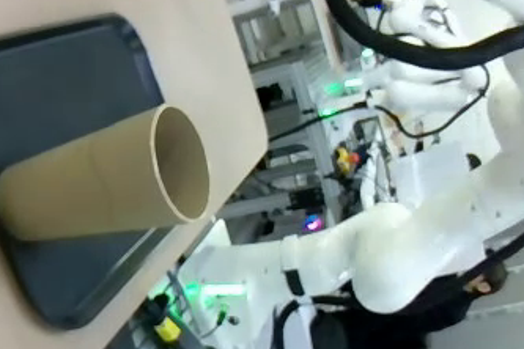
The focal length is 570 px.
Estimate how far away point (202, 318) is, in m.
0.998
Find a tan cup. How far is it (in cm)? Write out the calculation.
Pixel: (106, 180)
Edge pixels: (92, 132), (109, 232)
Size in the image = sqrt((109 - 92)**2 + (232 - 132)**2) = 101 px
True size ~ 7.1 cm
Distance from the camera = focal length * true size / size in the image = 570 * 7.1 / 101 = 40.1 cm
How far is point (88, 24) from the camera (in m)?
0.557
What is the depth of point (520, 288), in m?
3.918
